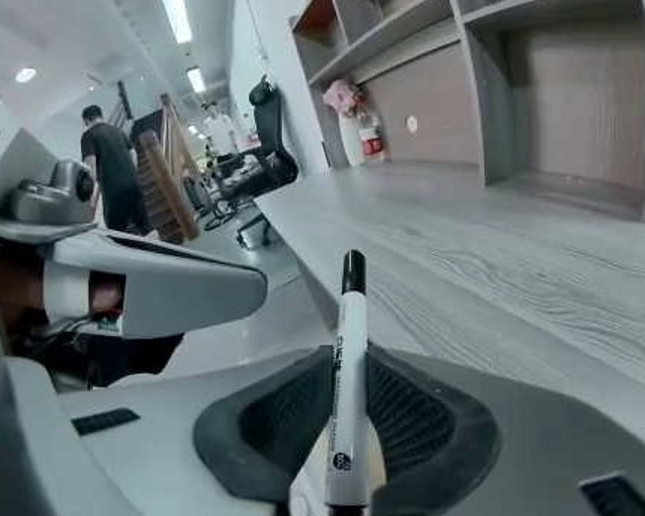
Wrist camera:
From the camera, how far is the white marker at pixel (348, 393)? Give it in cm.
~10.3 centimeters.
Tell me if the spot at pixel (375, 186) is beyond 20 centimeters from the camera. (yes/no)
Yes.
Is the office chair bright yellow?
No, the office chair is black.
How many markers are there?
There is one marker.
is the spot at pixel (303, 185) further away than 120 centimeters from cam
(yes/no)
No.
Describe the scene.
A gripper holds a white marker with a black cap beside a light wood-grain desk with shelves. A vase with pink flowers and a bottle with a red label stand at the back of the desk. Behind it are a black office chair, a wooden staircase and people in a bright room.
